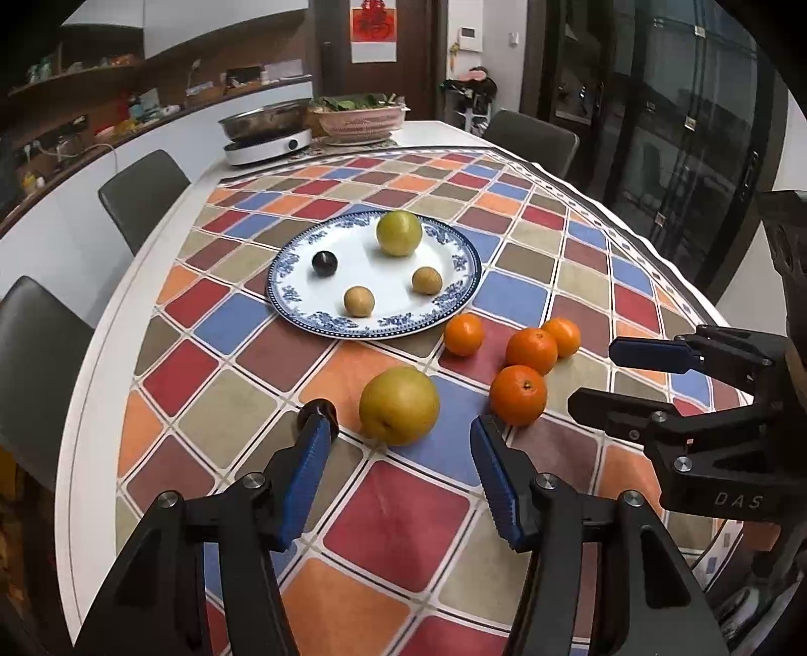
Let me know whether the green-yellow pear at 399,232 exceeds 7.5 centimetres in width. Yes or no?
no
Can you tell how far the green-yellow pear at 399,232 is from the camera? (in cm) A rough figure will do. Leave out the unit.
29
The blue-rimmed white plate at 454,263 or the yellow pear at 399,405: which one is farther away from the camera?
blue-rimmed white plate
Given the checked cloth at 404,530 and the steel pan at 266,123, return the one farther from the camera.
steel pan
Checking: how far is the yellow pear at 399,405 from the blue-rimmed white plate at 454,263? (in cm) A rough figure will do. Leave out the unit.
19
How much is the width of the yellow pear at 399,405? (in cm) A rough figure will do. Leave out the unit.
5
